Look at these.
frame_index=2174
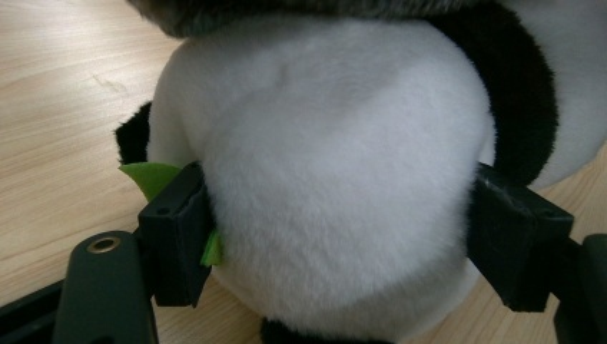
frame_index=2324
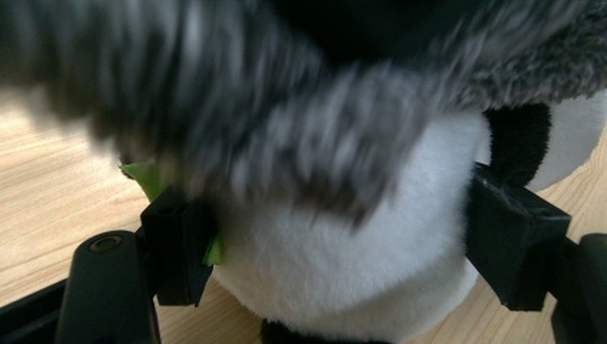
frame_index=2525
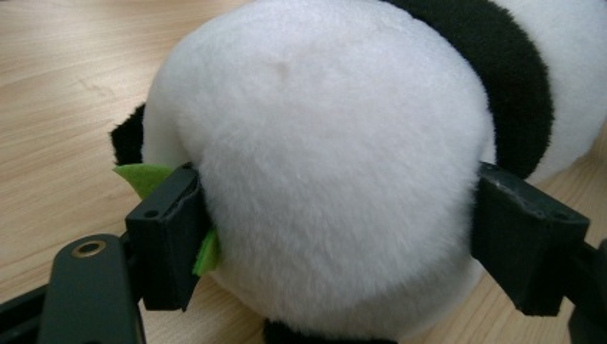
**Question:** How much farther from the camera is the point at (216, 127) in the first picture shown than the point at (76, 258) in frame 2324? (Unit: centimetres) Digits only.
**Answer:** 3.5

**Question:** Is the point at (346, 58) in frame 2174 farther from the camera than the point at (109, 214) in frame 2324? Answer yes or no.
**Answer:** No.

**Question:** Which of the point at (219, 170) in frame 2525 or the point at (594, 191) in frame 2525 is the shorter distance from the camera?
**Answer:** point at (219, 170) in frame 2525

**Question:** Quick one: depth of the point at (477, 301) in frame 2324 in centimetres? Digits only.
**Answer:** 15.9

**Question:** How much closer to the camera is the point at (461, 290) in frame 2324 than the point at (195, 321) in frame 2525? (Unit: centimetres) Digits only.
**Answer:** 3.8

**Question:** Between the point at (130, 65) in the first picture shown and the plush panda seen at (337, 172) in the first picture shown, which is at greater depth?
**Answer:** point at (130, 65) in the first picture shown

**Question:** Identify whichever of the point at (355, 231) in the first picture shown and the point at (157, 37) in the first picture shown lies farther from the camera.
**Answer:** point at (157, 37) in the first picture shown

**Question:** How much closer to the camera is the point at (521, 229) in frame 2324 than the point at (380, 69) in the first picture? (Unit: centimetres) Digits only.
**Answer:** 2.2

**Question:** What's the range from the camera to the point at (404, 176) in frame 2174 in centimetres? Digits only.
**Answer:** 8.3

